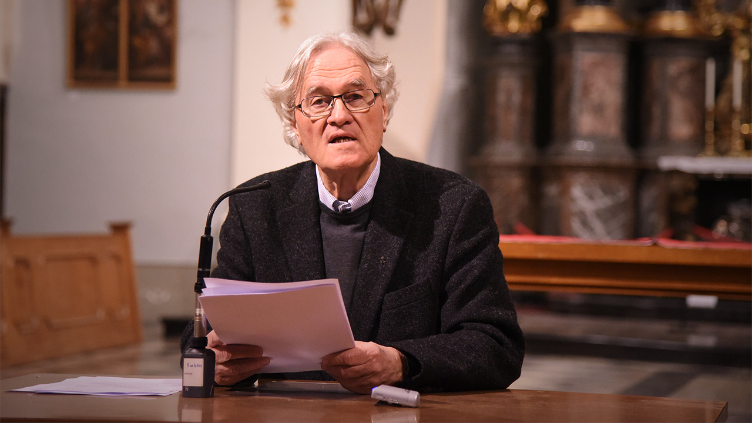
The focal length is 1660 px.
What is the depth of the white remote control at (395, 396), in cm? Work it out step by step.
Edges: (371, 391), (419, 400)
Physical span across the view ≈ 9.5 cm
Span in pixels = √((419 − 371)² + (400 − 391)²) = 49 px
Depth = focal length × physical span / span in pixels = 1660 × 9.5 / 49 = 321.8 cm
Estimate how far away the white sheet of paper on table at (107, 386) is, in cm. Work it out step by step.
Edges: (26, 387), (181, 389)
Physical span across the view ≈ 33.2 cm
Span in pixels = √((181 − 26)² + (389 − 387)²) = 155 px
Depth = focal length × physical span / span in pixels = 1660 × 33.2 / 155 = 355.6 cm
